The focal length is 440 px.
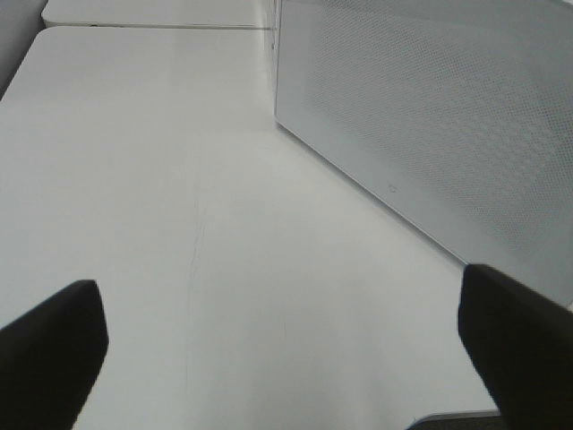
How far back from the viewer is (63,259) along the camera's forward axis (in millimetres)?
421

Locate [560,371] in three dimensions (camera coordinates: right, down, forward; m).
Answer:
(0.051, 0.033, 0.082)

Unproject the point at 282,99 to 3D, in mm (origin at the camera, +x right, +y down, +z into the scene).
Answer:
(-3, -113, 523)

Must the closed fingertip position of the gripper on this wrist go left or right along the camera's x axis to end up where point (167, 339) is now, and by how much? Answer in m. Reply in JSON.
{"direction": "left", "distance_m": 0.099}

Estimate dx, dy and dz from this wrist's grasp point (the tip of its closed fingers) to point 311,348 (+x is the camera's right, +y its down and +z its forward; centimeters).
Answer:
(2.2, 9.7, 25.4)

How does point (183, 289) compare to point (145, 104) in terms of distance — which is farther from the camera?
point (145, 104)

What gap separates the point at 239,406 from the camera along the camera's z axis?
1.123 feet

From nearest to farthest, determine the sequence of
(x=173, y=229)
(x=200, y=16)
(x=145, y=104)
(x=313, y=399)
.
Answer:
(x=313, y=399), (x=173, y=229), (x=145, y=104), (x=200, y=16)

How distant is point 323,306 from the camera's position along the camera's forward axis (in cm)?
40.0

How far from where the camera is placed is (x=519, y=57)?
294 mm

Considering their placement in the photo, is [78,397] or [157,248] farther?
[157,248]

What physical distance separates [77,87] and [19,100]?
2.82 inches

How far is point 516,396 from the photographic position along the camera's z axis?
0.098 metres

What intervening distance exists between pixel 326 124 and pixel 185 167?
16.7cm

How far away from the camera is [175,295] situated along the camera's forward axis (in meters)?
0.402

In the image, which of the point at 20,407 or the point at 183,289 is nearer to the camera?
the point at 20,407

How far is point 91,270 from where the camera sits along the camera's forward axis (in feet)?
1.362

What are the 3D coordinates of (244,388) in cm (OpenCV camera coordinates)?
(-3.2, 15.2, 35.1)

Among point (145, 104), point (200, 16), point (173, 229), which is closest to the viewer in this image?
point (173, 229)

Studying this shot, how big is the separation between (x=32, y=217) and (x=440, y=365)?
1.349ft

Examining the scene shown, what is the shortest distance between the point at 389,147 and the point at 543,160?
140 mm

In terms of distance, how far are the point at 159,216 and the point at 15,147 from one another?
206 mm

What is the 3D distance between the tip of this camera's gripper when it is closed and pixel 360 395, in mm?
269

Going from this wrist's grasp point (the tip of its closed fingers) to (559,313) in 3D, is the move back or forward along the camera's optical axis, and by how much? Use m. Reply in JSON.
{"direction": "back", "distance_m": 0.030}

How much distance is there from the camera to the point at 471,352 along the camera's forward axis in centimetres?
11.7

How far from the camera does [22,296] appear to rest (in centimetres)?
39.5

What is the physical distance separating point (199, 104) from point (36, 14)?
35.3 cm
